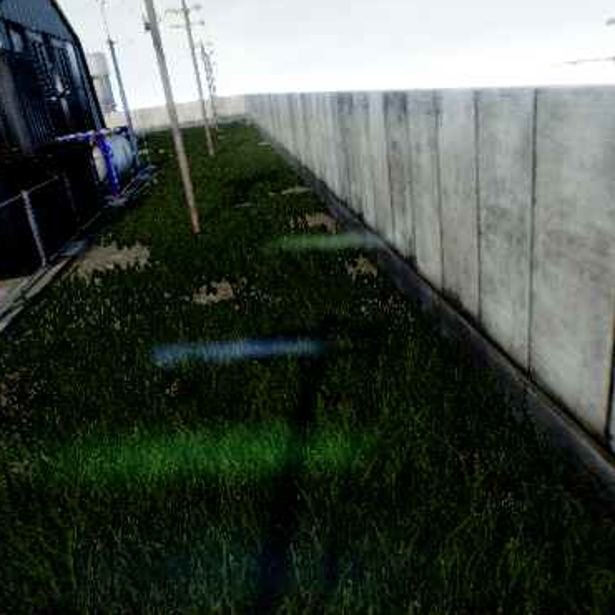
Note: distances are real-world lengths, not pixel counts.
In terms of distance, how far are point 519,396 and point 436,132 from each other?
3.57 m

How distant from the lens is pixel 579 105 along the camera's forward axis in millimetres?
4132

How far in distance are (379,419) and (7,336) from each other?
8.24 metres

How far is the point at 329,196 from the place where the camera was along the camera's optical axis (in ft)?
53.8

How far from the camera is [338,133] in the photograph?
1358 cm

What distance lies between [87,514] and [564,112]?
6.01 m

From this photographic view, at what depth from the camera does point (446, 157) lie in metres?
6.91

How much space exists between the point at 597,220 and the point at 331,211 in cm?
1274

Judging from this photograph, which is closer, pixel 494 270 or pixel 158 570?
pixel 158 570

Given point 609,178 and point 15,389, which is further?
point 15,389

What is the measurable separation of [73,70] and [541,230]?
59.5 metres

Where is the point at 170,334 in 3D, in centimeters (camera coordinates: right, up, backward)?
(-252, -48, -971)

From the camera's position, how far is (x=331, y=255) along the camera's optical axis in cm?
1252

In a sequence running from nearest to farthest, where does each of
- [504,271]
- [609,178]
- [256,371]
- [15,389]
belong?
[609,178], [504,271], [256,371], [15,389]

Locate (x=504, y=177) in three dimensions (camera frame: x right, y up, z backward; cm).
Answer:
(204, 136, -551)

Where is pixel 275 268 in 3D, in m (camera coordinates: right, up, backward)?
(-0.73, 0.89, -11.72)

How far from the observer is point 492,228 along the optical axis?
5988 mm

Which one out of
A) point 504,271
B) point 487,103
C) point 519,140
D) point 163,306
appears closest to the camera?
point 519,140

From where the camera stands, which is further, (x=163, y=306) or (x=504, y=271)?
(x=163, y=306)

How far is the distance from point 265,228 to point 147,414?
339 inches

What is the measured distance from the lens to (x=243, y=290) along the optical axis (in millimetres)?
11608

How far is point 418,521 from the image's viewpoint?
201 inches

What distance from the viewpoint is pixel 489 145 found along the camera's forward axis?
5694 mm
